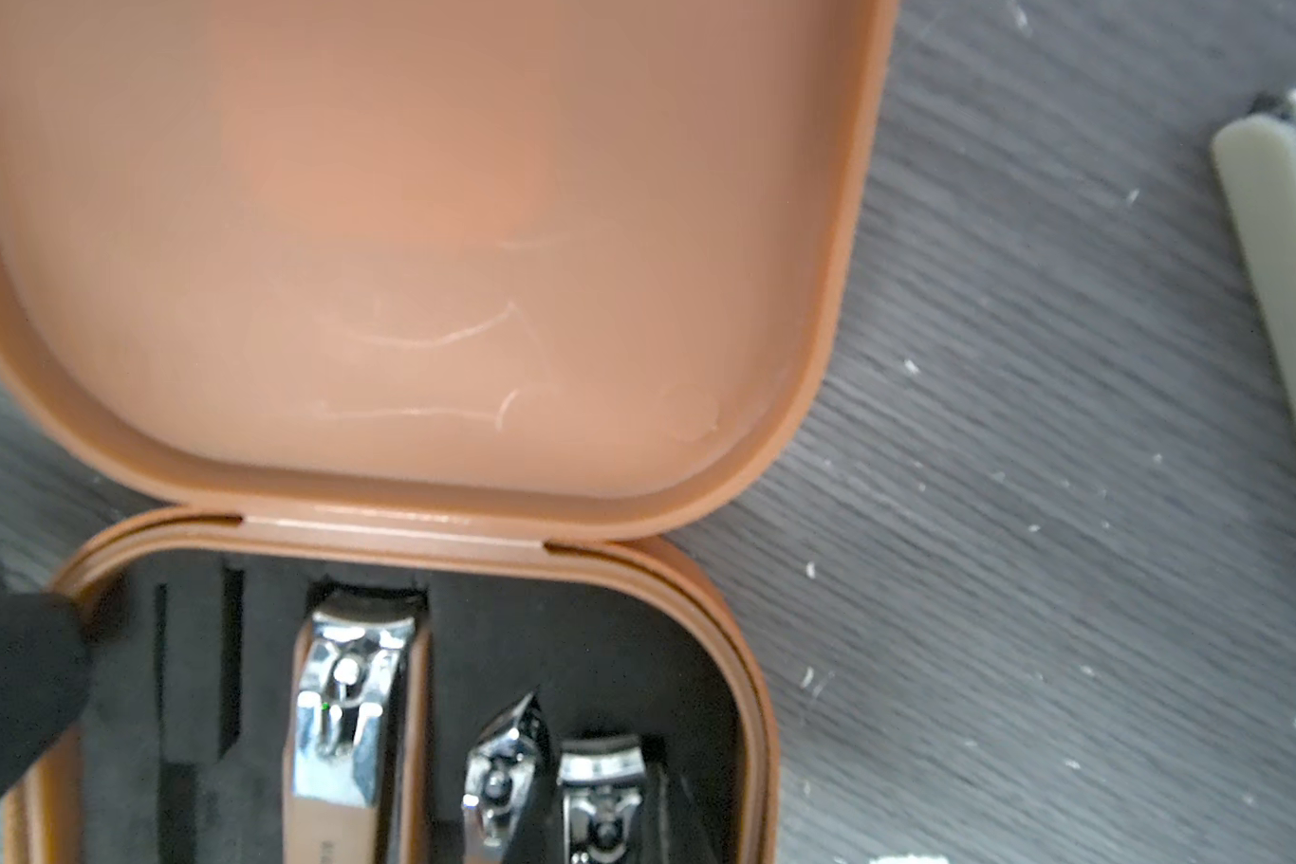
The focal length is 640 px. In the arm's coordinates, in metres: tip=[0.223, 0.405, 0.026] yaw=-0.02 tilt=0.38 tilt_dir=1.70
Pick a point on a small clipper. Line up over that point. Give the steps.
Small clipper: pixel (602, 839)
Spot straight below the gripper: (628, 803)
Offset right in the picture: about -0.002 m
Offset up in the picture: about 0.001 m
Picture right, in the arm's axes = (cos(yaw), sin(yaw)) = (cos(-0.02), sin(-0.02)) = (1.000, -0.020)
Picture up, in the arm's axes = (-sin(yaw), cos(yaw)) = (0.020, 1.000)
Move = offset right * picture right + offset up * picture up = -0.002 * (1.000, -0.020) + 0.001 * (0.020, 1.000) = (-0.002, 0.001) m
New position = tip + move = (0.223, 0.405) + (-0.002, 0.001) = (0.221, 0.406) m
Distance to move = sqrt((-0.002)^2 + 0.001^2) = 0.002 m
Already lined up (within 0.02 m)? 0.002 < 0.02, so yes
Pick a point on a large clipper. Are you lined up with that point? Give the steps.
Large clipper: pixel (346, 754)
Spot straight below the gripper: (628, 803)
Offset right in the picture: about -0.037 m
Offset up in the picture: about 0.011 m
Picture right, in the arm's axes = (cos(yaw), sin(yaw)) = (cos(-0.02), sin(-0.02)) = (1.000, -0.020)
Picture up, in the arm's axes = (-sin(yaw), cos(yaw)) = (0.020, 1.000)
Move = offset right * picture right + offset up * picture up = -0.037 * (1.000, -0.020) + 0.011 * (0.020, 1.000) = (-0.037, 0.012) m
New position = tip + move = (0.223, 0.405) + (-0.037, 0.012) = (0.186, 0.417) m
Distance to move = sqrt((-0.037)^2 + 0.012^2) = 0.039 m
Lined up (within 0.02 m)? 0.039 >= 0.02, so no
